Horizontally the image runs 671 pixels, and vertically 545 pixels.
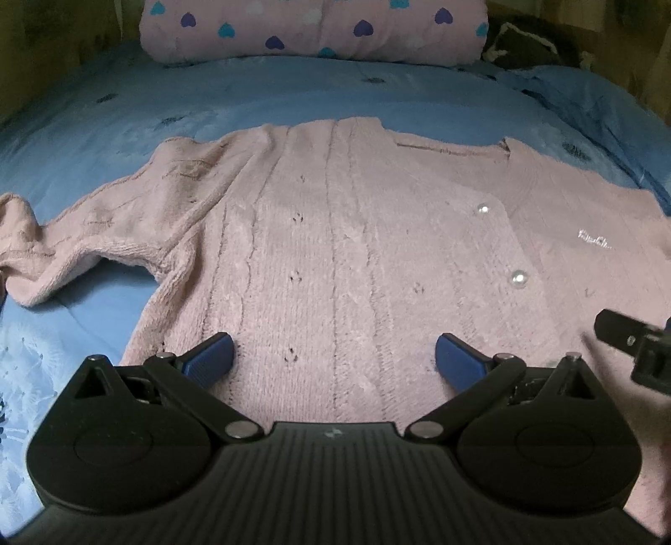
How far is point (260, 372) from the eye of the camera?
13.5 centimetres

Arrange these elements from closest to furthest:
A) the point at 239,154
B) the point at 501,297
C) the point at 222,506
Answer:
the point at 222,506 → the point at 501,297 → the point at 239,154

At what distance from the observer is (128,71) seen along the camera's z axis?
66.6cm

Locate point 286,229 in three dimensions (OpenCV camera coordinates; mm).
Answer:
(-32, -21, 198)

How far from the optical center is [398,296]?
0.168 meters

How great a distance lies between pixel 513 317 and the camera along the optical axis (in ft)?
0.511

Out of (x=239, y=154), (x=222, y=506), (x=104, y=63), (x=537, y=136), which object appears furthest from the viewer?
(x=104, y=63)

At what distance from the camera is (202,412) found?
65mm

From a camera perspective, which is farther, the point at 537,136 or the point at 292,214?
the point at 537,136

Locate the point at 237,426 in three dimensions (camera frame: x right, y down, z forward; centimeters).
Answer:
(-2.2, 3.7, 6.2)

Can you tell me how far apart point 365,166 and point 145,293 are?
19.4 cm

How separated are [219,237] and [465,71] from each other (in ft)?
2.455

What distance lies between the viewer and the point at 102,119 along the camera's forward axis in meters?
0.391

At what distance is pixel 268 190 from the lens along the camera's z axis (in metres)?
0.225

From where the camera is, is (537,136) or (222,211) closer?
(222,211)

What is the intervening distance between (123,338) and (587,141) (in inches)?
26.87

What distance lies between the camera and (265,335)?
0.150 metres

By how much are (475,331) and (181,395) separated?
140mm

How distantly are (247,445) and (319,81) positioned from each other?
0.528 m

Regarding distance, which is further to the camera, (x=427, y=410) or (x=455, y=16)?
(x=455, y=16)

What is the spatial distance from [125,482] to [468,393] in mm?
82

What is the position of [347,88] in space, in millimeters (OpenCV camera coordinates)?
(18, -274, 435)

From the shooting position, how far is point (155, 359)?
8.8 centimetres
